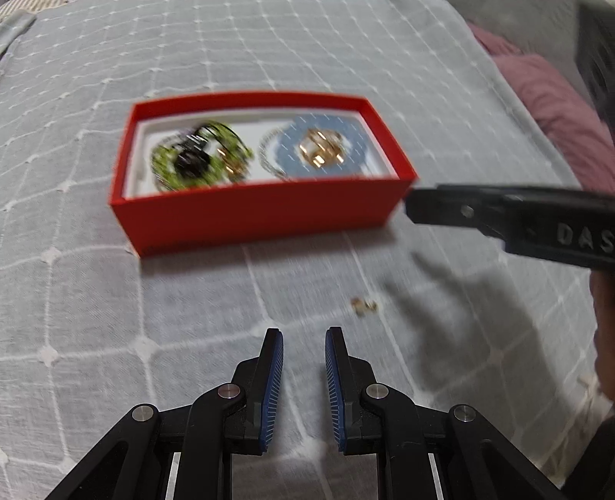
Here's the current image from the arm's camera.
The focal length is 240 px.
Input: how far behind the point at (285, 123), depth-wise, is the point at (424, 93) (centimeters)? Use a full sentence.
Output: The point at (424, 93) is farther from the camera than the point at (285, 123) by 13.8 centimetres.
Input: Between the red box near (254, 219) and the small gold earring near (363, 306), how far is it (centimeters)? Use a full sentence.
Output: Measured in 3D, the distance from the small gold earring near (363, 306) to the red box near (254, 219) is 6.5 centimetres.
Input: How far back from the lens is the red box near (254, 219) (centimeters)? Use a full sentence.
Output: The red box near (254, 219) lies at roughly 12.4 centimetres from the camera.
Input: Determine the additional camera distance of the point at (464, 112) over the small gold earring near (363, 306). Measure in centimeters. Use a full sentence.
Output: From the viewpoint, the point at (464, 112) is farther than the small gold earring near (363, 306) by approximately 15.8 centimetres.
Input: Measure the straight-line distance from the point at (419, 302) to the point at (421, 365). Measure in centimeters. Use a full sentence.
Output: Measured point to point, the point at (419, 302) and the point at (421, 365) are 3.3 centimetres apart.
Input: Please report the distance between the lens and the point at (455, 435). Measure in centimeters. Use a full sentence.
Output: Seen from the camera, the point at (455, 435) lies at a depth of 5.3 centimetres.
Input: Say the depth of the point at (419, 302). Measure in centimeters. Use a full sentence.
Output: The point at (419, 302) lies at roughly 13.4 centimetres from the camera.
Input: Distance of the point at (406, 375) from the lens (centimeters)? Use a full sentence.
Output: The camera sees the point at (406, 375) at a depth of 11.5 centimetres.
